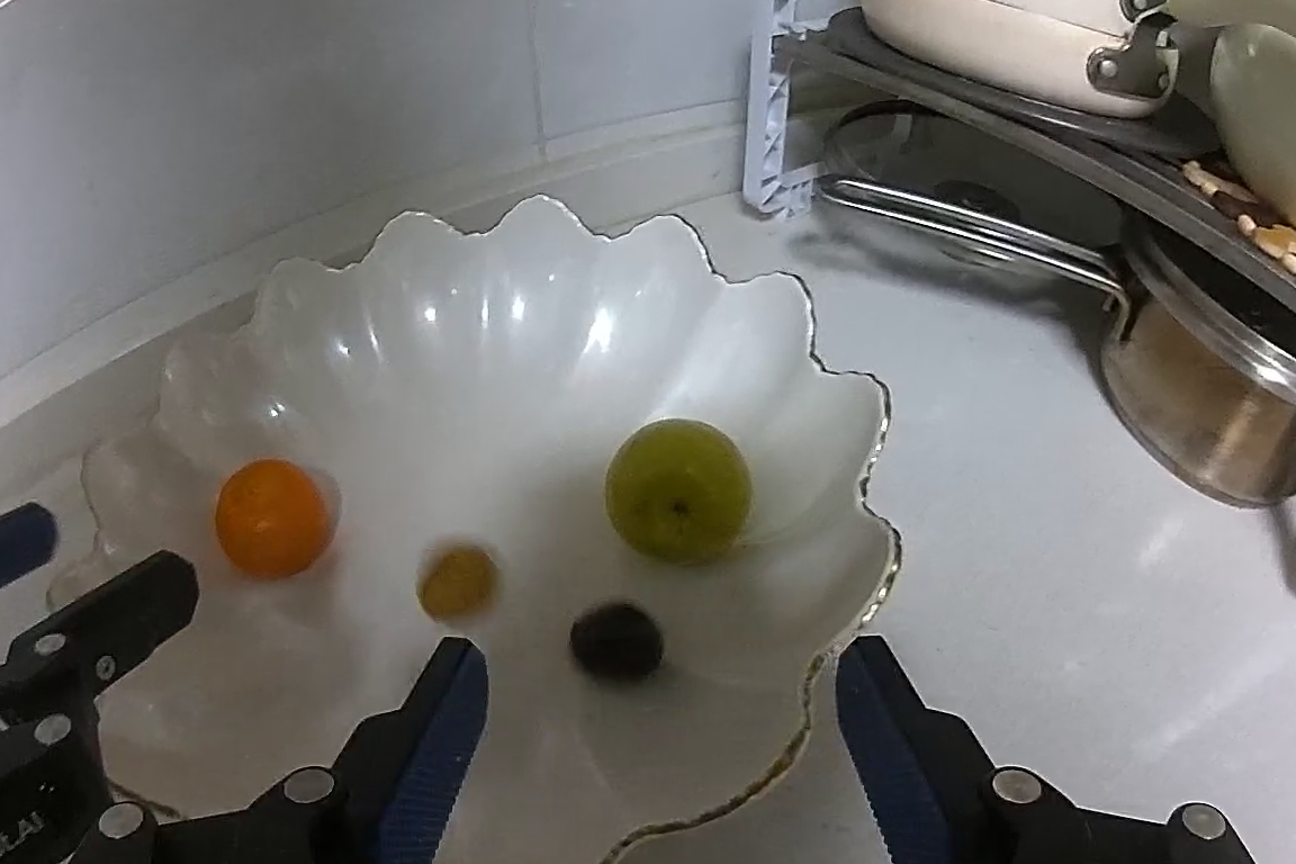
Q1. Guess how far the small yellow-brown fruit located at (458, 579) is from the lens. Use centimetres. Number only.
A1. 23.5

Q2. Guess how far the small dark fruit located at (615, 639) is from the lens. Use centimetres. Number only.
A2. 19.9

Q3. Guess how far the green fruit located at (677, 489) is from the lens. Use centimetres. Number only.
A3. 21.3

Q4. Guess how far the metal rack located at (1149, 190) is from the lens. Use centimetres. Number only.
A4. 21.0

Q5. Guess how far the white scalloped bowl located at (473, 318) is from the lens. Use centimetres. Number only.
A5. 29.4

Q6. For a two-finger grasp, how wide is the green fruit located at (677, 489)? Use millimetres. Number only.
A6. 47

